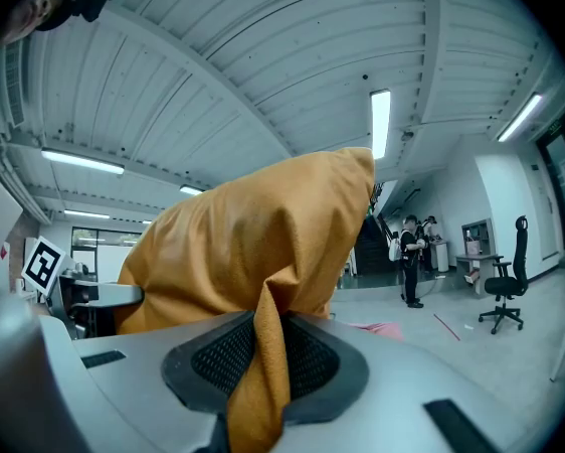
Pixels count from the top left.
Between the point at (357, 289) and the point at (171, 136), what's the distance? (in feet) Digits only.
14.7

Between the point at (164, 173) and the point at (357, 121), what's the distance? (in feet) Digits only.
10.4

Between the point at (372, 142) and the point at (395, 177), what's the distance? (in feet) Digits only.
6.3

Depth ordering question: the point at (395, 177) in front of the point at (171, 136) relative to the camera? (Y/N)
N

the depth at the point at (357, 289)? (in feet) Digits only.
10.5

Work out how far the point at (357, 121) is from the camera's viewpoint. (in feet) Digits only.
5.9

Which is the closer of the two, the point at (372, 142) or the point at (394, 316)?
point at (372, 142)

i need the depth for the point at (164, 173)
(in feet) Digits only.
7.0

